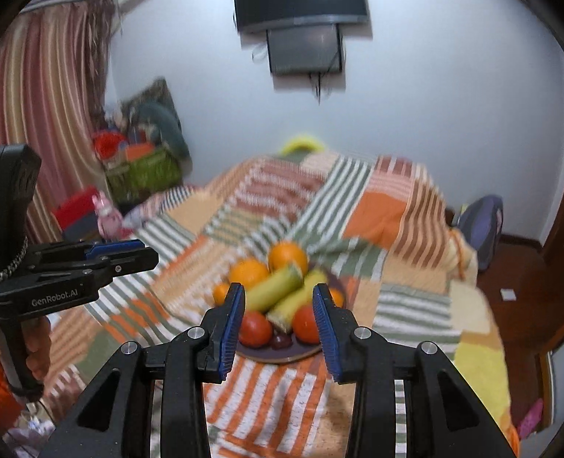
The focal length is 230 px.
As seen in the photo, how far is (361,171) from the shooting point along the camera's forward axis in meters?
0.595

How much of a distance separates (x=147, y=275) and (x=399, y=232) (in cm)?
51.7

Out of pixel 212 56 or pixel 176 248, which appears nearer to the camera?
pixel 176 248

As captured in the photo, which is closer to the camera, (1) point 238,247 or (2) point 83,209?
(1) point 238,247

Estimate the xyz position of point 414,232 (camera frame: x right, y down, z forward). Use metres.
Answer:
(0.280, 0.006, 0.423)

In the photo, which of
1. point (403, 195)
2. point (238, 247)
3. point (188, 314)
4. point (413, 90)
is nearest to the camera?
point (188, 314)

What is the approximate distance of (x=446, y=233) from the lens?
0.425 meters

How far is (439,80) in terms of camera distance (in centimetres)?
82.4

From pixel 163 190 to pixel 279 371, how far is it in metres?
1.593

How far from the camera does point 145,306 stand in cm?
30.6

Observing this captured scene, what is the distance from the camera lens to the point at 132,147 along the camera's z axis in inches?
47.19

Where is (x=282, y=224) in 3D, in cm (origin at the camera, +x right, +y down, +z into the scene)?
(0.0, -0.9, 47.7)

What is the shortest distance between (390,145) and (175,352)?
4.552 ft

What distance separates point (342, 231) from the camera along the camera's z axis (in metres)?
0.459

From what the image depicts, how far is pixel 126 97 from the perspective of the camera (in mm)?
1398

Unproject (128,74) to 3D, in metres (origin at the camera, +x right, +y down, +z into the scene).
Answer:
(-1.288, -1.339, 1.260)

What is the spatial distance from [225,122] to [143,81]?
878 millimetres

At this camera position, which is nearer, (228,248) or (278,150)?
(228,248)

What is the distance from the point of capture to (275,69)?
1027 mm

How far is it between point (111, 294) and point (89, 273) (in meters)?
0.351

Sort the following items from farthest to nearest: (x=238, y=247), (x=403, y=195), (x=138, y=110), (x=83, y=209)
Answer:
(x=138, y=110) → (x=83, y=209) → (x=403, y=195) → (x=238, y=247)

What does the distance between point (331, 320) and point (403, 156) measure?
1.367m

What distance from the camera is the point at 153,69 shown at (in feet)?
3.981
